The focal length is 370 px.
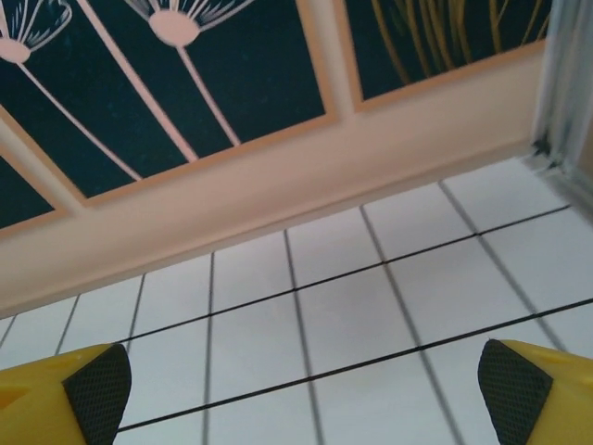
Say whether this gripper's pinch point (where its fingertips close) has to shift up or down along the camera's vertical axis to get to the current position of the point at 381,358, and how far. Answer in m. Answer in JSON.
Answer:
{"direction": "down", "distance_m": 0.082}

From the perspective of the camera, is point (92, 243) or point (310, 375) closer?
point (310, 375)

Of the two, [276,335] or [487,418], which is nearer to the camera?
[487,418]

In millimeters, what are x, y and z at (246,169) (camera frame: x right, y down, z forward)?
(-60, -70, 450)

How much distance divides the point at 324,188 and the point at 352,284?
0.492 feet

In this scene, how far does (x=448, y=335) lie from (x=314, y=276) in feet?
0.487

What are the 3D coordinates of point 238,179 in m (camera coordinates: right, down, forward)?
(-0.072, -0.059, 0.458)

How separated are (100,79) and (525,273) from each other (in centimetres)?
45.1

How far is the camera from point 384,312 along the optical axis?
351 millimetres

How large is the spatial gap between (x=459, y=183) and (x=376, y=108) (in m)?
0.135

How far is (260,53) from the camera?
36.7cm

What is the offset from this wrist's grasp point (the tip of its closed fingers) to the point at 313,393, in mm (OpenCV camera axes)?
(13, 110, 223)

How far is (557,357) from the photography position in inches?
3.02

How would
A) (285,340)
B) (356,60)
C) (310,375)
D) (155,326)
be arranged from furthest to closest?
(155,326) > (356,60) > (285,340) > (310,375)

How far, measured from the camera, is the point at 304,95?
1.315 ft

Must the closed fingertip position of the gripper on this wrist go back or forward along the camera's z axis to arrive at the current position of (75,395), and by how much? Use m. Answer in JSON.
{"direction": "back", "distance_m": 0.020}

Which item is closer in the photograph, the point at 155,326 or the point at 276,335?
the point at 276,335

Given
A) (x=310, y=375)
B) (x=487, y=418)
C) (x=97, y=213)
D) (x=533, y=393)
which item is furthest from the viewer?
(x=97, y=213)

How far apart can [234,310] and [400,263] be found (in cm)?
18.6

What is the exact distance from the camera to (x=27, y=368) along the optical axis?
0.252 feet

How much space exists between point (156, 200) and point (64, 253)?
159 mm

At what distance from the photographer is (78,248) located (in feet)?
1.614

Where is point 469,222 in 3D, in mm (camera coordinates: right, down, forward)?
(188, -4, 396)

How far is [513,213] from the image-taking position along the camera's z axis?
387mm

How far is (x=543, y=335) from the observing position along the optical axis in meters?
0.295

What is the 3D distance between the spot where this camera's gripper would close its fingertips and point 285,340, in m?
0.278

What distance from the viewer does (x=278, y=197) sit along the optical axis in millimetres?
483
